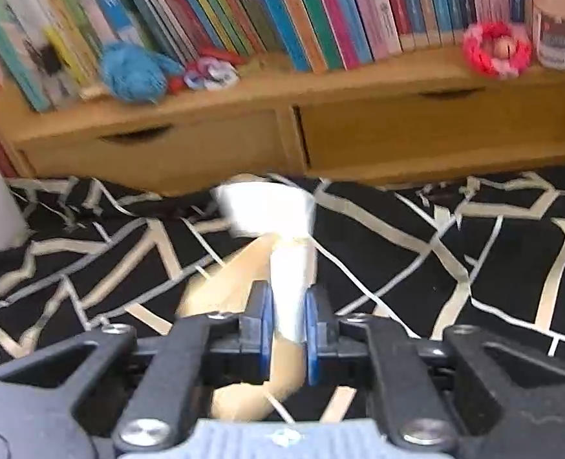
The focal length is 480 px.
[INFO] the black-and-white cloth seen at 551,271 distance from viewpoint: 26.5 cm
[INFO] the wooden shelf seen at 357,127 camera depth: 34.1 cm
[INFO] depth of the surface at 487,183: 33.4 cm
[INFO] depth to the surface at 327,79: 32.4 cm
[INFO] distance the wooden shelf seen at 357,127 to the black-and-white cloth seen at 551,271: 16.9 cm
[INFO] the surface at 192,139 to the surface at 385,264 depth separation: 5.5 cm
